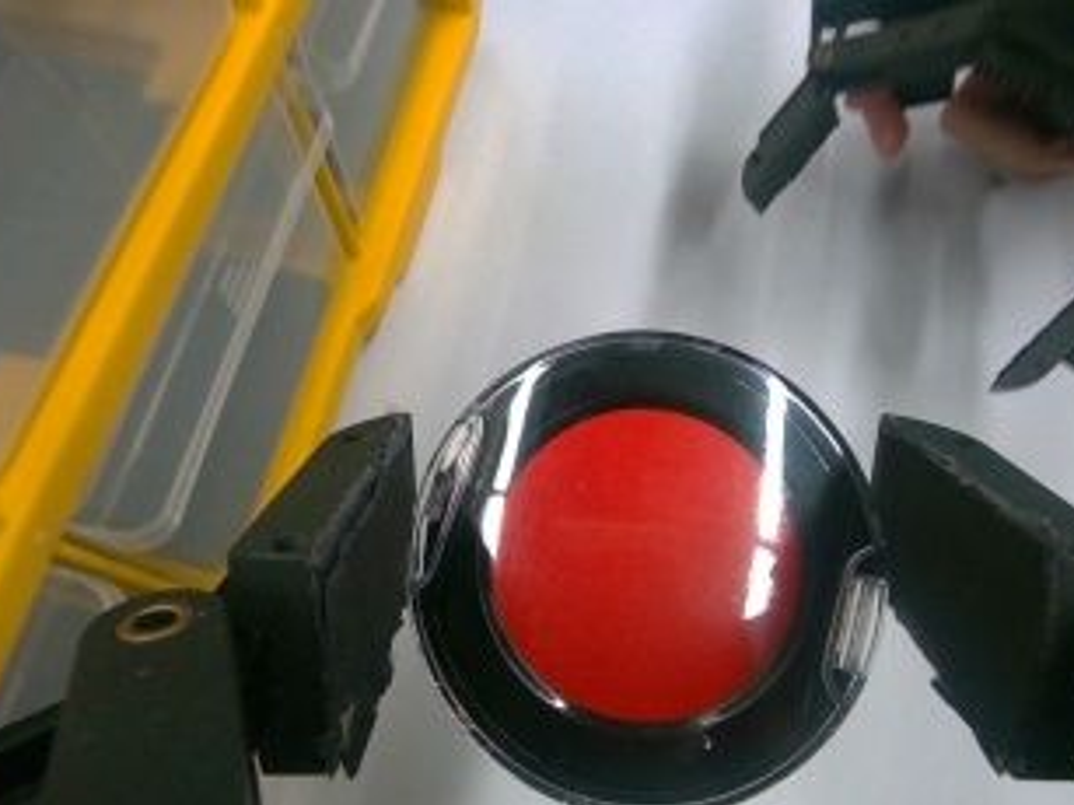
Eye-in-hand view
For my lab report, what is the width of the red disc at (x=645, y=551)? Report lengths in centimeters. Round it.
approximately 3 cm

Range to the red disc at (x=645, y=551)? Report lengths in centimeters. Round it.
approximately 8 cm

